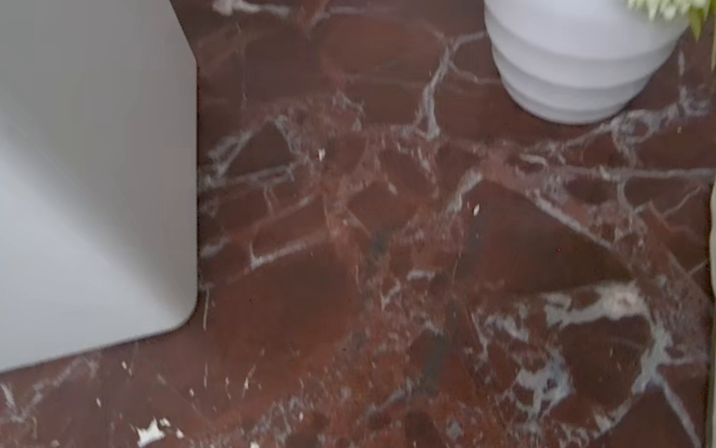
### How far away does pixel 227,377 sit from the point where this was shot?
28.8cm

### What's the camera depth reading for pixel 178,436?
27.9cm

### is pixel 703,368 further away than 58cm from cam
No

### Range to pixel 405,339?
28.2cm

